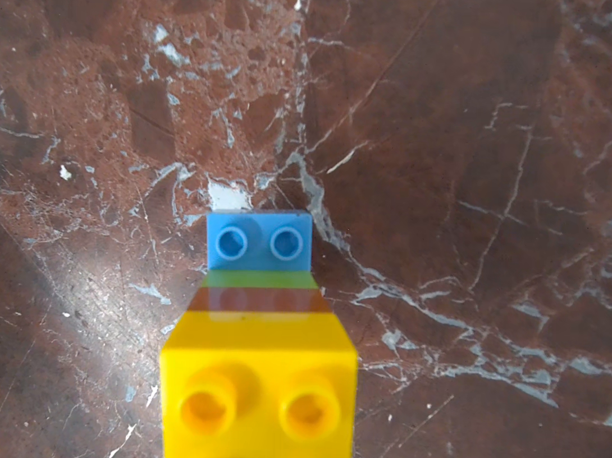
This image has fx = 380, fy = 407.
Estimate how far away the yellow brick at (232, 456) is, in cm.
6.3
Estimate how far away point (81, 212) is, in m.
0.181
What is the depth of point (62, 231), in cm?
18.4
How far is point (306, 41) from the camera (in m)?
0.156
